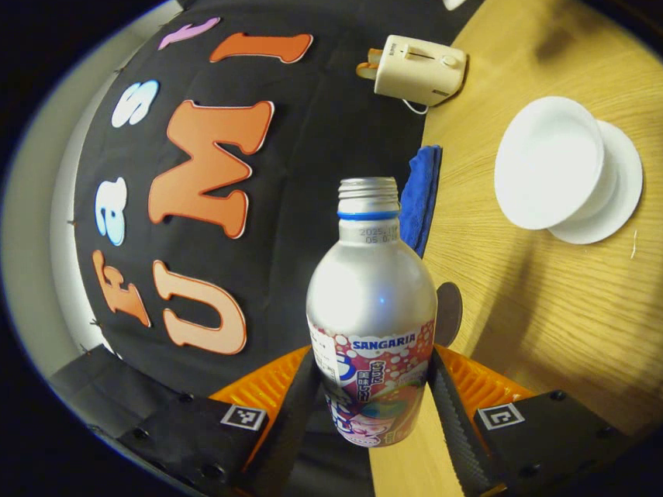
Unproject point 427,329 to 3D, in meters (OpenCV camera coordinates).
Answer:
(0.041, 0.040, 0.096)

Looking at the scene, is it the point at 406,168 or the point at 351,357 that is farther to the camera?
the point at 406,168

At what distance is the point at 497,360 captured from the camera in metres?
0.138

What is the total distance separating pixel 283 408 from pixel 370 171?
55.2 cm

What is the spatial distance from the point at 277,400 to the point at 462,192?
0.315 metres

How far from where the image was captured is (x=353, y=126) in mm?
533

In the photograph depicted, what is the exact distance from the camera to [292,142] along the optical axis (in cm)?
52.3

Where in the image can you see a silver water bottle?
[371, 290]

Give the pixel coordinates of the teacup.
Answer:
(547, 163)

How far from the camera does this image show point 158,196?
0.542 meters

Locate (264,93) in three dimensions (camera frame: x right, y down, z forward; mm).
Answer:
(-191, -450, 508)

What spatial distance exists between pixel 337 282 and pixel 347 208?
0.112 feet

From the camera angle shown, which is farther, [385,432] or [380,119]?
[380,119]

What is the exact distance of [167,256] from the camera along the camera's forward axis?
57.5 centimetres

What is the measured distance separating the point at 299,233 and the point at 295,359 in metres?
0.445

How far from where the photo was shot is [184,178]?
52.8 centimetres

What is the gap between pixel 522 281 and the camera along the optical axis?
139 mm

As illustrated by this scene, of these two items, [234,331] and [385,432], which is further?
[234,331]

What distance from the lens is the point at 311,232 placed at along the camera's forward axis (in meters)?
0.549
